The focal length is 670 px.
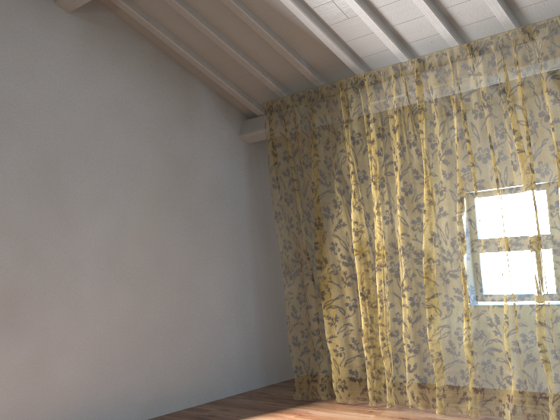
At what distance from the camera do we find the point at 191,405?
5712 mm

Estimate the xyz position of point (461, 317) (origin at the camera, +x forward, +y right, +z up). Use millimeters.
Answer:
(13216, 3609, -2145)

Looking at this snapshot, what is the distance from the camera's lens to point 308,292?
16163 millimetres

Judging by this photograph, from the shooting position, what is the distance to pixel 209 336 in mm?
5921

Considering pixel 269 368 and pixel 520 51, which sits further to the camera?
pixel 520 51

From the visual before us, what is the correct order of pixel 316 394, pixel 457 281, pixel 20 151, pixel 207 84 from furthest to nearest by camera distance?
pixel 316 394 > pixel 457 281 > pixel 207 84 > pixel 20 151

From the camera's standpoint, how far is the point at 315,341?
16.0m

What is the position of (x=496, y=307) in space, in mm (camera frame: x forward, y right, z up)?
(12554, 4098, -1856)

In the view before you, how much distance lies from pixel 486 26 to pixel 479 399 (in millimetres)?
9099

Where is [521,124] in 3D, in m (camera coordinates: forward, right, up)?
(12.00, 4.37, 1.54)

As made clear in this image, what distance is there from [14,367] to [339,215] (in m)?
11.5

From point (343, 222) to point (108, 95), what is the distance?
1030cm

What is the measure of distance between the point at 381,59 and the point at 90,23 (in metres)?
2.31

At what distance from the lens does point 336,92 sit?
597 inches

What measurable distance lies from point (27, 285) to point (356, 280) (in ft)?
37.0

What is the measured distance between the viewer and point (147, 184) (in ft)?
18.4

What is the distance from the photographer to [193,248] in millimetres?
5896

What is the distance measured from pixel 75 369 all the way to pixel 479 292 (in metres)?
9.70

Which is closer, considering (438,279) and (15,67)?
(15,67)

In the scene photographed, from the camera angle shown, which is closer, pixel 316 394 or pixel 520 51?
pixel 520 51

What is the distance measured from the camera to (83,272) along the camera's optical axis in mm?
5133

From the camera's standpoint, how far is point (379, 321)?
20905 millimetres

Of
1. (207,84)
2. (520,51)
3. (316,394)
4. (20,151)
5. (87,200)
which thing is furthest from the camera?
(316,394)
